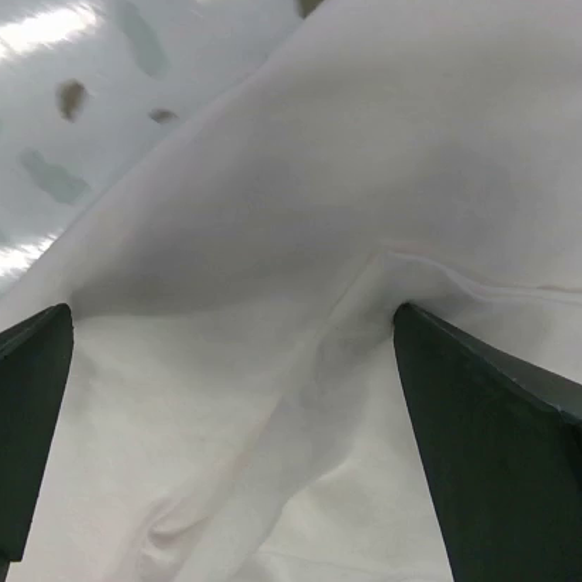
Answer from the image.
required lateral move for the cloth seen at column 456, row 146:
right
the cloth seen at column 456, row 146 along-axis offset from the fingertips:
18 millimetres
